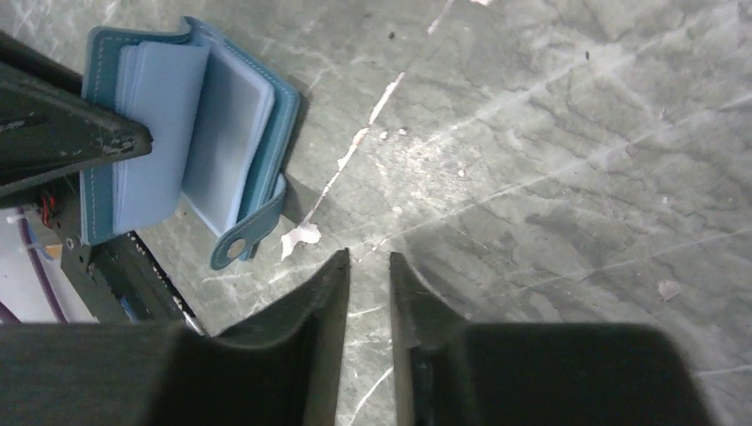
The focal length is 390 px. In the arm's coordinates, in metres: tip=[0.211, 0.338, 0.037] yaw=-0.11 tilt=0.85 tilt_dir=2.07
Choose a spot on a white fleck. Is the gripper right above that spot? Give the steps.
White fleck: pixel (669, 287)
Going straight down, the gripper lands at: (396, 246)
Offset right in the picture ≈ 0.096 m
Offset up in the picture ≈ 0.002 m
Picture right, in the arm's axes = (cos(yaw), sin(yaw)) = (cos(-0.11), sin(-0.11)) = (0.994, -0.110)
Picture up, in the arm's axes = (-sin(yaw), cos(yaw)) = (0.110, 0.994)
Move = offset right × picture right + offset up × picture up = 0.096 × (0.994, -0.110) + 0.002 × (0.110, 0.994) = (0.096, -0.009) m
Goal = tip + move = (0.211, 0.338) + (0.096, -0.009) = (0.307, 0.329) m
Length of the move = √(0.096² + (-0.009)²) = 0.096 m
Lined up (within 0.02 m)? 0.096 ≥ 0.02, so no
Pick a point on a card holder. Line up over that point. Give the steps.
Card holder: pixel (178, 80)
Going straight down, the gripper lands at: (396, 246)
Offset right in the picture ≈ -0.087 m
Offset up in the picture ≈ 0.070 m
Picture right, in the arm's axes = (cos(yaw), sin(yaw)) = (cos(-0.11), sin(-0.11)) = (0.994, -0.110)
Picture up, in the arm's axes = (-sin(yaw), cos(yaw)) = (0.110, 0.994)
Move = offset right × picture right + offset up × picture up = -0.087 × (0.994, -0.110) + 0.070 × (0.110, 0.994) = (-0.079, 0.079) m
Goal = tip + move = (0.211, 0.338) + (-0.079, 0.079) = (0.132, 0.417) m
Length of the move = √((-0.079)² + 0.079²) = 0.112 m
Already lined up (within 0.02 m)? 0.112 ≥ 0.02, so no
